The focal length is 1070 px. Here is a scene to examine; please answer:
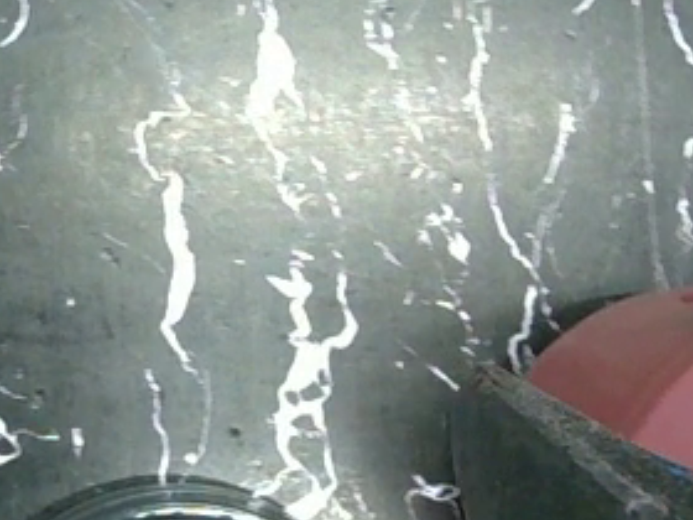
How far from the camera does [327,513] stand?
356mm

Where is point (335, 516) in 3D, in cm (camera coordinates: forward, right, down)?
(35.6, -0.5, 8.4)

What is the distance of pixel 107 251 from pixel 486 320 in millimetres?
127

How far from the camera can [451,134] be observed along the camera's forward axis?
36.3 centimetres

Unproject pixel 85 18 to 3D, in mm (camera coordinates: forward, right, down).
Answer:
(334, -84, -77)

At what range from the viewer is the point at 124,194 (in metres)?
0.34

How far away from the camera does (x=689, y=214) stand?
0.38 metres

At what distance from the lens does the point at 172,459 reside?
343mm

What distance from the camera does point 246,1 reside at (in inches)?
13.64

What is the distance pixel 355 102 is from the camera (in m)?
0.36

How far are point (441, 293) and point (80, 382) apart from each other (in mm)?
122

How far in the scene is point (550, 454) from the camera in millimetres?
117

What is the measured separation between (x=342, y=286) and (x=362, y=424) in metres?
0.05

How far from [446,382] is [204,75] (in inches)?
5.07

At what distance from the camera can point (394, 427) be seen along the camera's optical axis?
0.36m

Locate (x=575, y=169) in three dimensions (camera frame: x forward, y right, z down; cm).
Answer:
(37.4, 7.4, -3.0)
